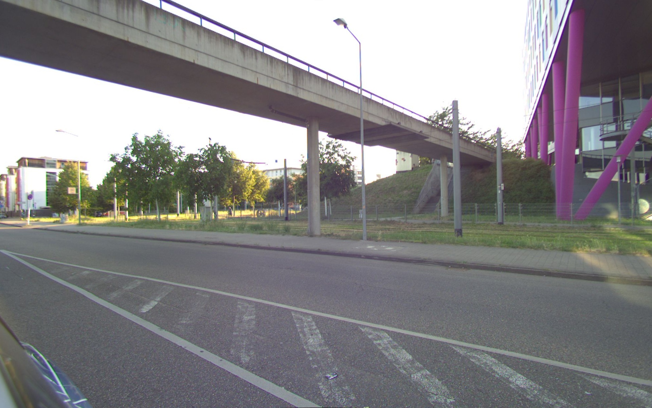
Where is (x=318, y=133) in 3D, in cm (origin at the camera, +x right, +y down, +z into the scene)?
(-14, -349, 1754)

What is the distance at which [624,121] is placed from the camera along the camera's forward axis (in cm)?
2861

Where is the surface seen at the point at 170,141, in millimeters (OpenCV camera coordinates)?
(-13097, -5190, 29433)

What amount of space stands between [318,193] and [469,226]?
11401 millimetres

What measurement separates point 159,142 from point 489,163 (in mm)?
34014

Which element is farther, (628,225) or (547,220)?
(547,220)

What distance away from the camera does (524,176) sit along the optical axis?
33687 millimetres

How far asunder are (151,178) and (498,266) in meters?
26.8

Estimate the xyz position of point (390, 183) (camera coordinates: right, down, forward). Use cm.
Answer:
(912, -244, 4483)

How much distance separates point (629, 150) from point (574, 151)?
4.54m

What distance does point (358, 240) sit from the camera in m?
14.3

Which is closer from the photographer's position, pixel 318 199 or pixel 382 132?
pixel 318 199

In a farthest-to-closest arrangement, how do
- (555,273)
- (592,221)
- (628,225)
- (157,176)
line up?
(157,176) → (592,221) → (628,225) → (555,273)

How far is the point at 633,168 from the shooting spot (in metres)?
29.6

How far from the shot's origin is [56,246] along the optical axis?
14.3 meters

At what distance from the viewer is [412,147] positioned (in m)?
26.5

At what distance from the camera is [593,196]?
24218mm

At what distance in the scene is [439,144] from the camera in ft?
85.9

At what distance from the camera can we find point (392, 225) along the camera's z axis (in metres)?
26.0

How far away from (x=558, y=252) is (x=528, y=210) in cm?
2292

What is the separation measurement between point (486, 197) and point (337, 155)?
15422mm

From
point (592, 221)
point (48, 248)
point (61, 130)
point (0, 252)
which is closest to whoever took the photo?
point (0, 252)

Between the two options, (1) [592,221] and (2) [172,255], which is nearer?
(2) [172,255]
